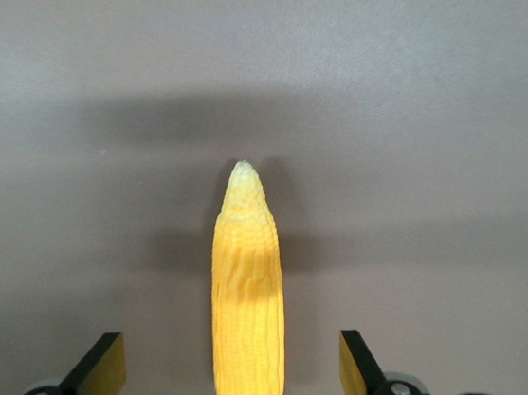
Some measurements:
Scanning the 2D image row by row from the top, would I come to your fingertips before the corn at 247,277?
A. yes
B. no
B
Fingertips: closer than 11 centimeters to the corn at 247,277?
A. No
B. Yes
B
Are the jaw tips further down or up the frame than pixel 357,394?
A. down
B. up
B
